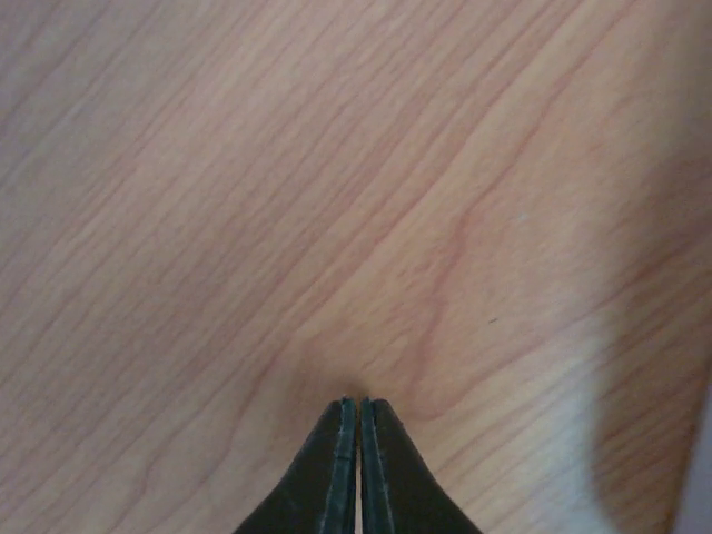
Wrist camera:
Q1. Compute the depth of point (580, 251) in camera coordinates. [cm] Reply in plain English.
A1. Seen from the camera, point (580, 251) lies at a depth of 9.0 cm.

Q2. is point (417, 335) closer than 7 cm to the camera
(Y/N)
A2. N

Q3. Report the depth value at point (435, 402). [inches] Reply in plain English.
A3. In camera coordinates, point (435, 402) has a depth of 3.7 in.

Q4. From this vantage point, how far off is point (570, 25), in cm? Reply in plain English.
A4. Point (570, 25) appears at a camera distance of 8.7 cm.

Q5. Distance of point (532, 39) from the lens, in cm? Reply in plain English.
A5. The camera sees point (532, 39) at a depth of 8.8 cm.

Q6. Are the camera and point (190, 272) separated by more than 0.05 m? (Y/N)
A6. Y

